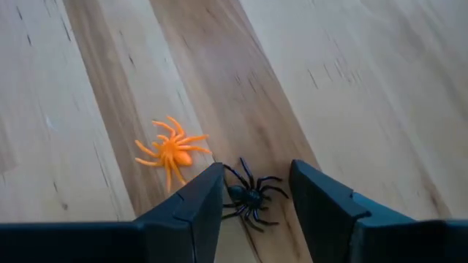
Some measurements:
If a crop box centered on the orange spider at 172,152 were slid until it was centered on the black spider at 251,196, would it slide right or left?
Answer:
right
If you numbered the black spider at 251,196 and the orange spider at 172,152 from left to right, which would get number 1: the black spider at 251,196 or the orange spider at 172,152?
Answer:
the orange spider
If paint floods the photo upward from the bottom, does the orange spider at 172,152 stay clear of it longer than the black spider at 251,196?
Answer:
yes
